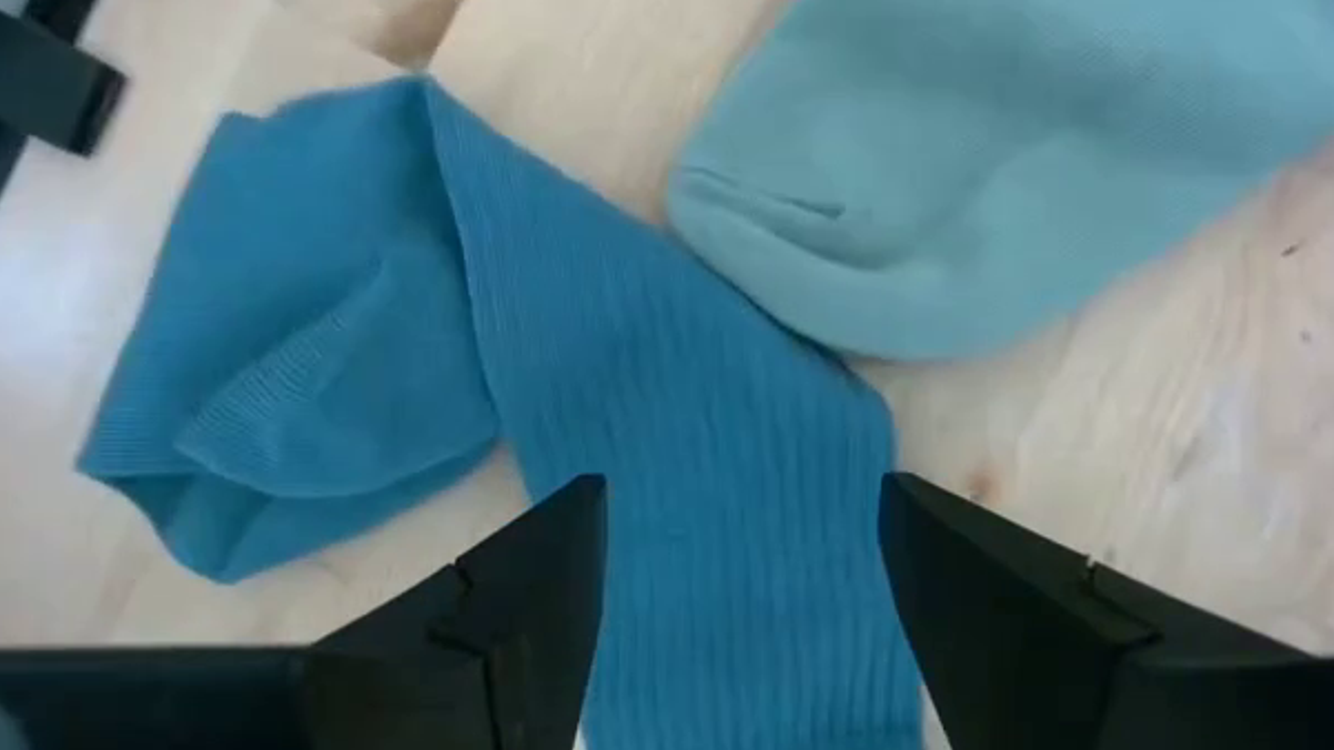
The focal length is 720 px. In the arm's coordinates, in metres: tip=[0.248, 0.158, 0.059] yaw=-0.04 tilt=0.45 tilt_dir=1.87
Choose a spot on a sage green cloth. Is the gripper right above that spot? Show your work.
Sage green cloth: pixel (1002, 156)
Going straight down, the gripper lands at: (752, 479)
Gap right in the image ≈ 0.052 m
Gap up in the image ≈ 0.069 m
Image right, in the arm's axes = (cos(yaw), sin(yaw)) = (cos(-0.04), sin(-0.04)) = (0.999, -0.040)
Image up, in the arm's axes = (-sin(yaw), cos(yaw)) = (0.040, 0.999)
Move = gap right · image right + gap up · image up = 0.052 · (0.999, -0.040) + 0.069 · (0.040, 0.999) = (0.055, 0.067) m
Target = tip + move = (0.248, 0.158) + (0.055, 0.067) = (0.303, 0.225) m
Length of the move = √(0.055² + 0.067²) = 0.087 m
Lined up (within 0.02 m)? 0.087 ≥ 0.02, so no
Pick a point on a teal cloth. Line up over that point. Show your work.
Teal cloth: pixel (622, 464)
Going straight down, the gripper lands at: (752, 479)
Gap right in the image ≈ -0.027 m
Gap up in the image ≈ 0.003 m
Image right, in the arm's axes = (cos(yaw), sin(yaw)) = (cos(-0.04), sin(-0.04)) = (0.999, -0.040)
Image up, in the arm's axes = (-sin(yaw), cos(yaw)) = (0.040, 0.999)
Move = gap right · image right + gap up · image up = -0.027 · (0.999, -0.040) + 0.003 · (0.040, 0.999) = (-0.027, 0.004) m
Target = tip + move = (0.248, 0.158) + (-0.027, 0.004) = (0.221, 0.162) m
Length of the move = √((-0.027)² + 0.004²) = 0.027 m
Lined up already (within 0.02 m)? 0.027 ≥ 0.02, so no
